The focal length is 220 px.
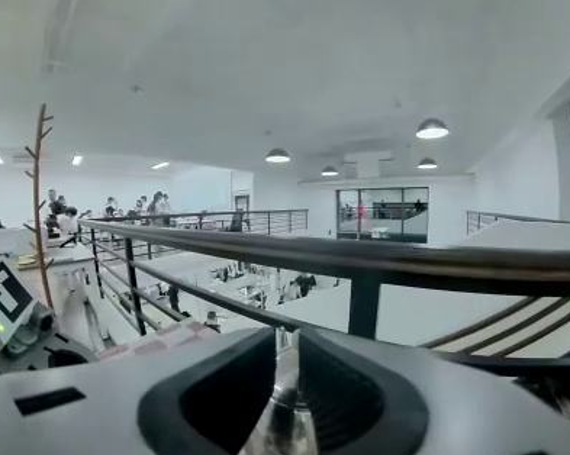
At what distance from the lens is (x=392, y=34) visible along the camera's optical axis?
209.4cm

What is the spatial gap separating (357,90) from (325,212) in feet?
12.982

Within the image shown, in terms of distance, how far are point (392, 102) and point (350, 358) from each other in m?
4.646

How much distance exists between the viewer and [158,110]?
11.459 ft

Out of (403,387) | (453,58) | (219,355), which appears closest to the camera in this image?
(403,387)

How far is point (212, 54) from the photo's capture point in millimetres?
2556

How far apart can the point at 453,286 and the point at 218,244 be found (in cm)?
61.3

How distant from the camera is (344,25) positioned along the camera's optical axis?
6.889ft

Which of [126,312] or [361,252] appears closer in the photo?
[361,252]

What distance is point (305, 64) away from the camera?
285.4cm

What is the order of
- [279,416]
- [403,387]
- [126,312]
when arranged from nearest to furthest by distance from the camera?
[403,387] → [279,416] → [126,312]

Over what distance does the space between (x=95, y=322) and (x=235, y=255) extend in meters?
2.254

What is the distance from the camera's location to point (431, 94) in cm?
307.5

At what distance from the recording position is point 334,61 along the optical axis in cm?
275.4

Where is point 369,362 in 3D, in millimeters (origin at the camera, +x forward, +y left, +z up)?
(65, -29, -46)

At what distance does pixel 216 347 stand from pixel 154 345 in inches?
24.08

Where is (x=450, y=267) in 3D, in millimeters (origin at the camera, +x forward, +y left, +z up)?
(329, -292, -71)

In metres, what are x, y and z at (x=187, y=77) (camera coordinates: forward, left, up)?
(2.898, 1.543, 2.375)

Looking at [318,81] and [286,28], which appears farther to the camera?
[318,81]

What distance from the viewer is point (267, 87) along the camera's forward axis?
3.369 metres

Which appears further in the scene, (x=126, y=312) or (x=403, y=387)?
(x=126, y=312)

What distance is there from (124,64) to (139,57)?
0.905 feet

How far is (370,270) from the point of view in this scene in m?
0.412
